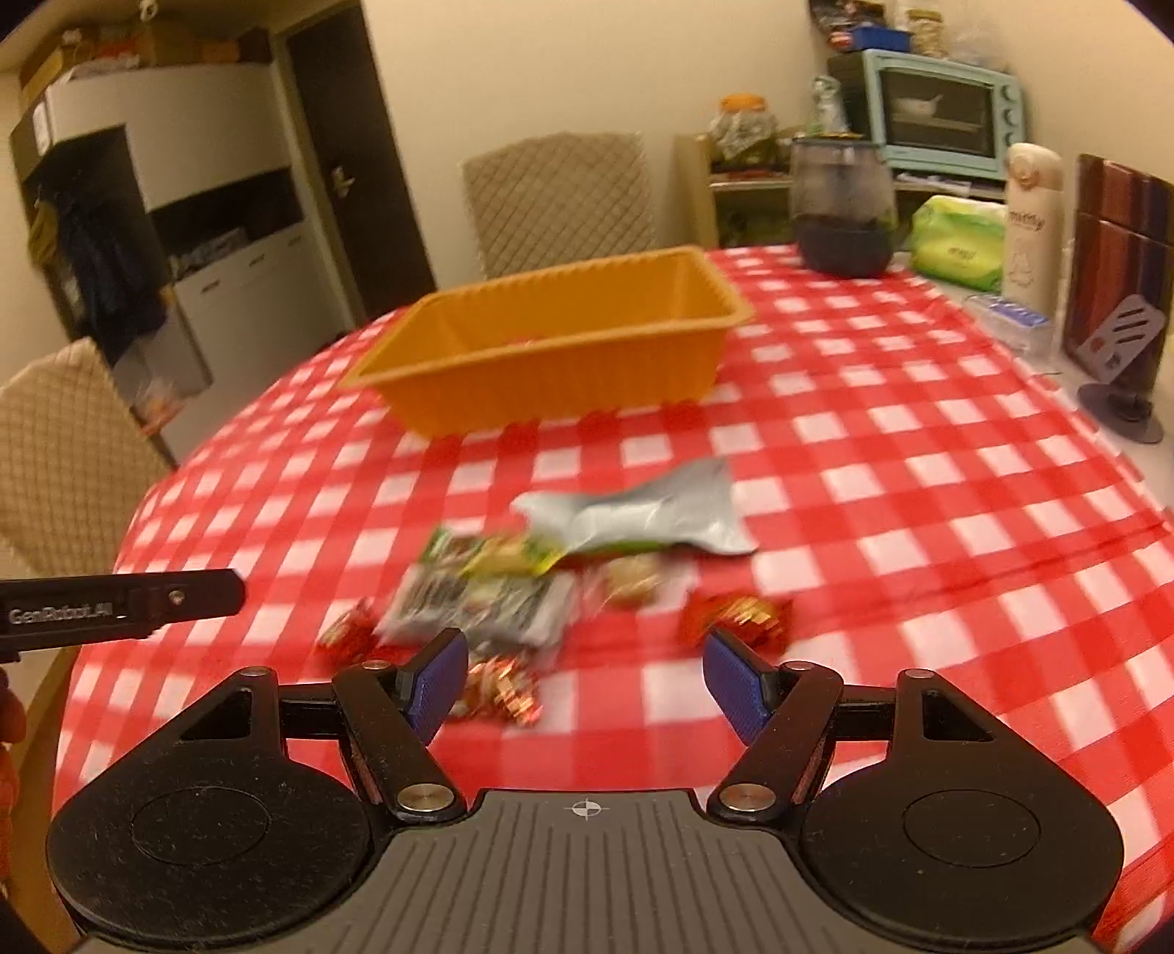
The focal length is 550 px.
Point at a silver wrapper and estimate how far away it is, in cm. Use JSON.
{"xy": [646, 514], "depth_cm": 25.6}
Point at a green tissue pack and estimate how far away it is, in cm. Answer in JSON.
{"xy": [962, 250], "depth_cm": 48.1}
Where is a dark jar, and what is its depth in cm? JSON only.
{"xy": [844, 213], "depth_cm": 49.1}
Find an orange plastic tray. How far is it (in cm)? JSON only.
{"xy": [558, 368], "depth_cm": 34.3}
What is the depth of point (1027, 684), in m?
0.161
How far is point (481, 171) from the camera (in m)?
1.089
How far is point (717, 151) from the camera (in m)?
1.079
